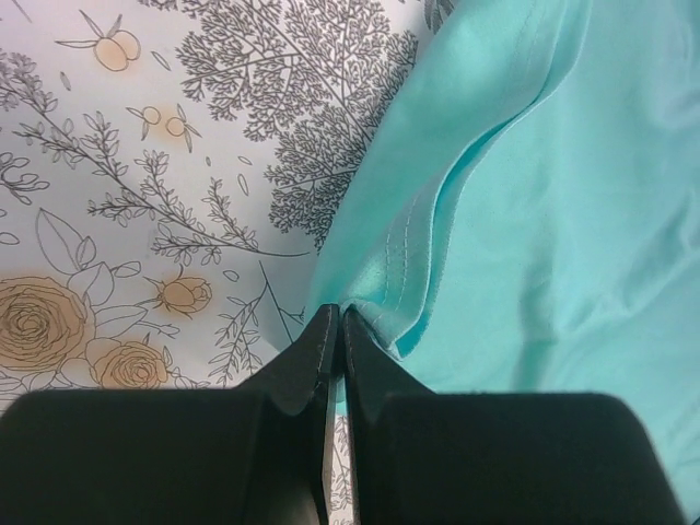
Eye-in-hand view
Which object, pixel x=548, y=358 or pixel x=511, y=57, has more distance to the camera?
Answer:
Pixel x=548, y=358 is the farther one.
For this photo, is pixel x=115, y=125 or pixel x=608, y=89 closer to the camera?
Answer:
It's pixel x=115, y=125.
Which has more distance from the camera: pixel x=513, y=303 or pixel x=281, y=54?
Answer:
I'd go with pixel x=513, y=303.
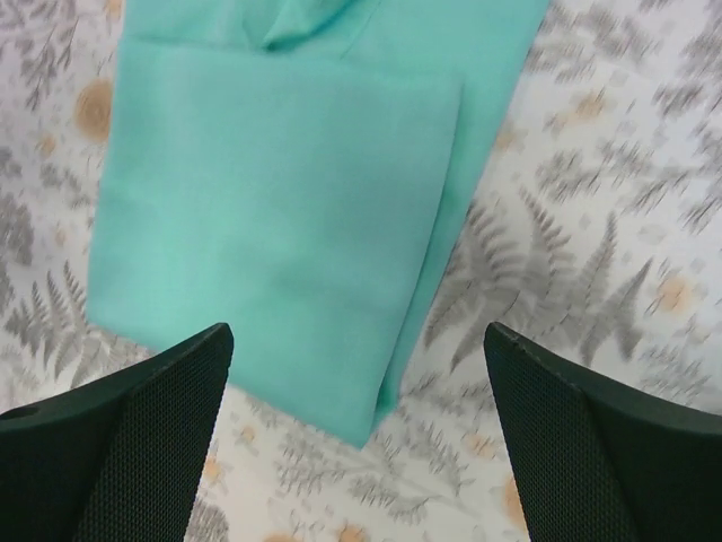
Which object, pixel x=598, y=428 or pixel x=382, y=446, has more distance to the camera?
Answer:
Pixel x=382, y=446 is the farther one.
For this photo, is pixel x=656, y=279 or pixel x=269, y=394 closer to the camera?
Answer:
It's pixel x=656, y=279.
Which has more distance from the camera: pixel x=485, y=242 or pixel x=16, y=418?
Answer:
I'd go with pixel x=485, y=242.
